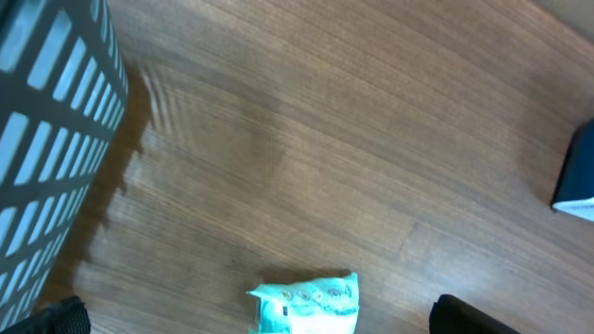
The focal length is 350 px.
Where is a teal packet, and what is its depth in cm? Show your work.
Pixel: (308, 310)
Opposite edges: (256, 318), (357, 313)
Size in pixels = sqrt((357 - 256)^2 + (318 - 313)^2) = 101 px
True size: about 9.8 cm
Depth = focal length * true size / size in pixels = 350 * 9.8 / 101 = 34.0 cm
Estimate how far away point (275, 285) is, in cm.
33.3
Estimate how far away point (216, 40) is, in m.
0.330
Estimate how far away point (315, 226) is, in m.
0.353
